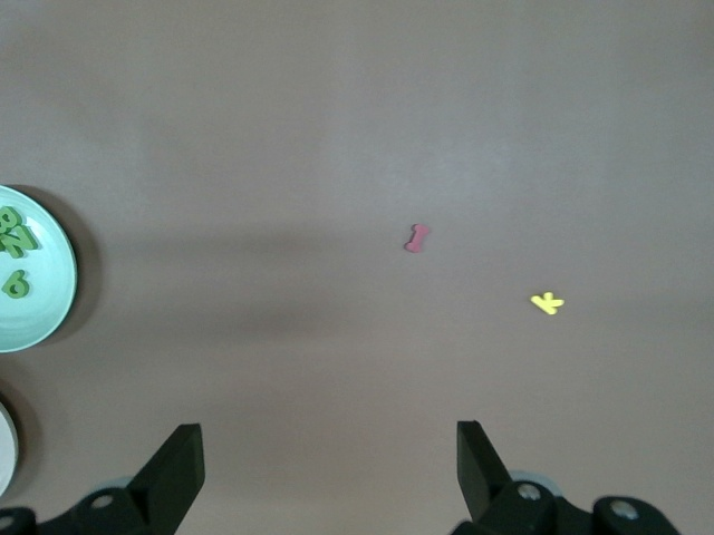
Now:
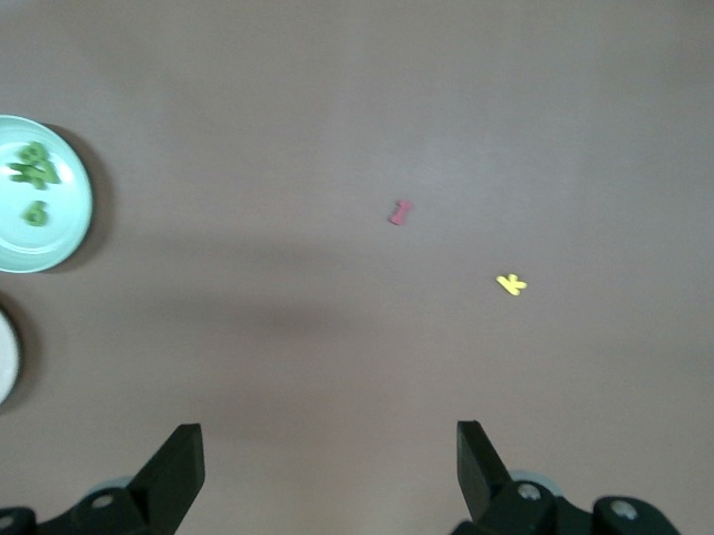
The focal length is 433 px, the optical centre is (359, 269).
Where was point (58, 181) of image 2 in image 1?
[37, 246]
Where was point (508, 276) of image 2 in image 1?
[543, 295]
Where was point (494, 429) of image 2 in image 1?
[543, 460]
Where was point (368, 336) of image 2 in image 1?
[395, 375]
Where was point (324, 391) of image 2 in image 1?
[353, 440]
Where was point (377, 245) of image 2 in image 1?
[395, 277]
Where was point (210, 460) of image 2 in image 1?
[238, 526]
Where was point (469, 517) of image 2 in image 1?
on the gripper
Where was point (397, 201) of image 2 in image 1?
[412, 226]
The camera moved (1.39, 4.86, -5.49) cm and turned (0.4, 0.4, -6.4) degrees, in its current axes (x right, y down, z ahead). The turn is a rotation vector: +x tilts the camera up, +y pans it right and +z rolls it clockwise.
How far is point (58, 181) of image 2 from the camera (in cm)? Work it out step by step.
Match in image 1: (37, 246)
Lens distortion: small
Without the rotation = (37, 246) rotated by (-0.4, -0.4, 6.4) degrees = (37, 213)
Disparity in y = 213 - 181 = 32 px
Pixels from centre = 213 - 269 = -56 px
Depth = (focal length · move down - pixels from centre · move ahead) / disparity = (433 · 4.86 - (-56) · (-5.49)) / 32 = (2104.38 - 307.44) / 32 = 1796.94 / 32 = 56.2 cm
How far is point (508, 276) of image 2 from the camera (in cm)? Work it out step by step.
Match in image 1: (543, 295)
Lens distortion: small
Without the rotation = (543, 295) rotated by (-0.4, -0.4, 6.4) degrees = (535, 318)
Disparity in y = 318 - 276 = 42 px
Pixels from centre = 318 - 269 = 49 px
Depth = (focal length · move down - pixels from centre · move ahead) / disparity = (433 · 4.86 - 49 · (-5.49)) / 42 = (2104.38 - (-269.01)) / 42 = 2373.39 / 42 = 56.5 cm
